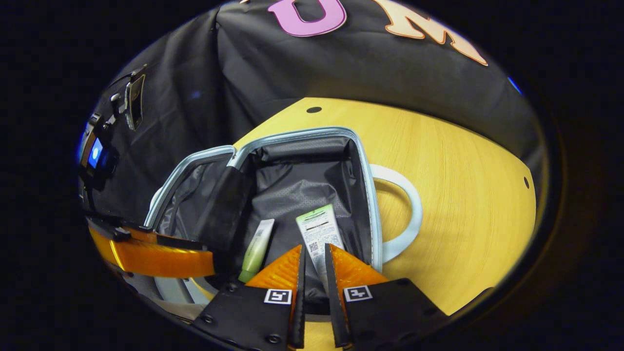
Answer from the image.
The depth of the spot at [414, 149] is 30.2 cm.
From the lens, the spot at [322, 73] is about 43.8 cm away.
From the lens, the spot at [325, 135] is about 27.5 cm away.
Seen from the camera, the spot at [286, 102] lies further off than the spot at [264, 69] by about 15.3 cm.
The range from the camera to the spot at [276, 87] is 58.3 cm.
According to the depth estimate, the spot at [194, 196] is 26.0 cm from the camera.
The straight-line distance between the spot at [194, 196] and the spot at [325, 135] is 30.4 cm.
